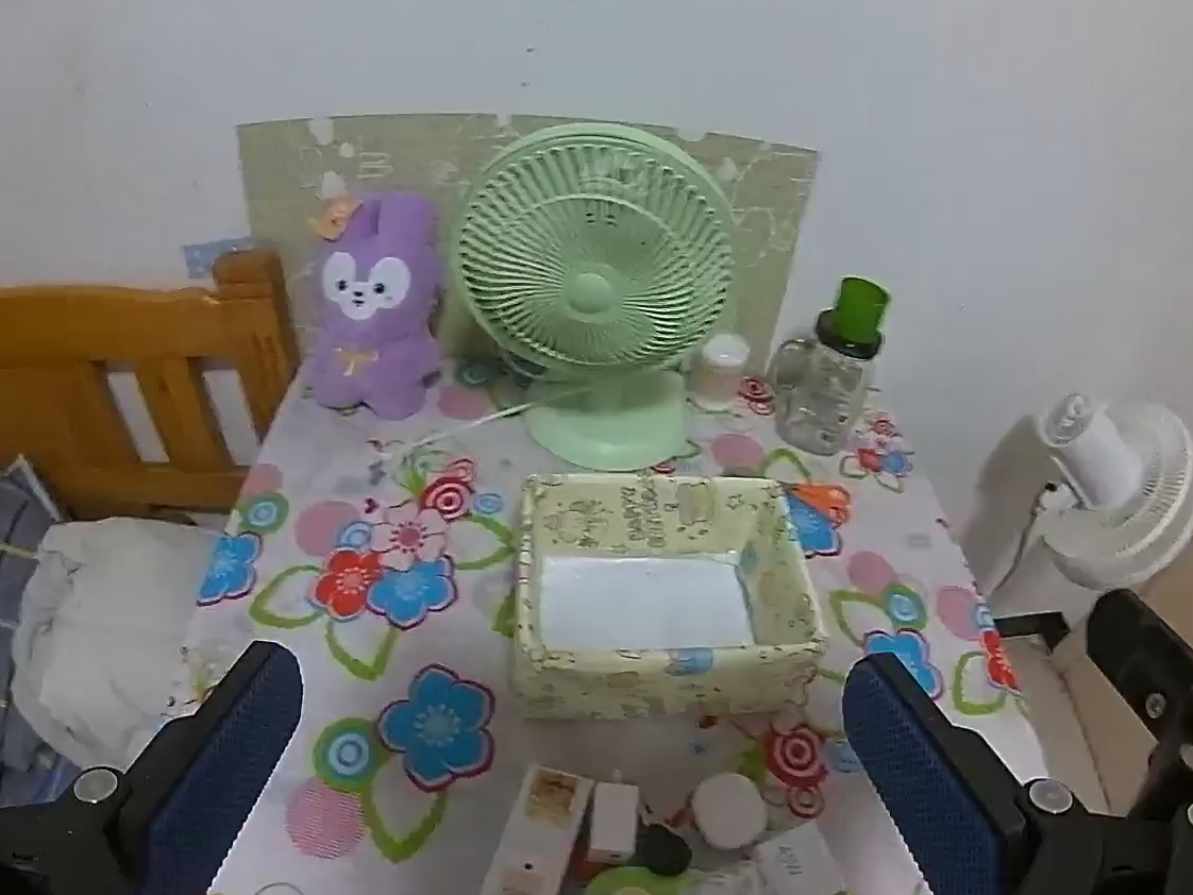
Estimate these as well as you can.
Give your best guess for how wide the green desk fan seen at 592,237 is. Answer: 8.2 inches
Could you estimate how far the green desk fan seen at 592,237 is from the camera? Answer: 16.6 inches
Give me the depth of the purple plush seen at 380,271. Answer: 23.1 inches
